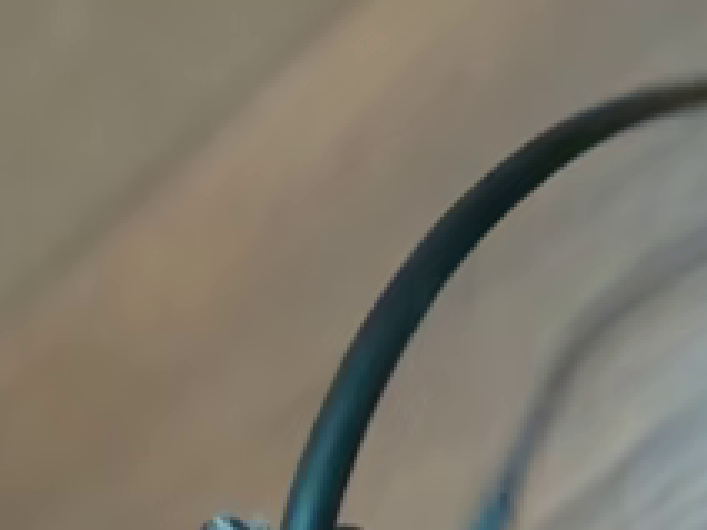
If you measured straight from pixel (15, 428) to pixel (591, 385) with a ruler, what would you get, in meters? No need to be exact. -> Approximately 0.33 meters.
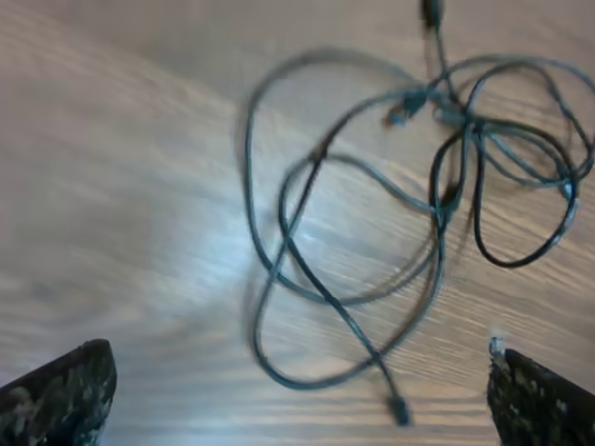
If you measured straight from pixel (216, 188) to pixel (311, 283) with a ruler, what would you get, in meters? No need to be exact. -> Approximately 0.10 meters.
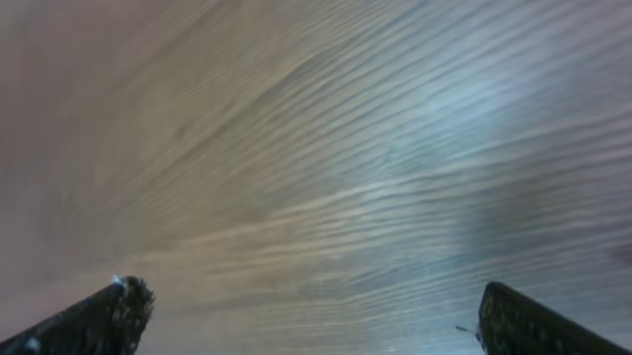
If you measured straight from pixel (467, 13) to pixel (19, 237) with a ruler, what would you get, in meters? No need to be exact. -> Approximately 0.69 meters.
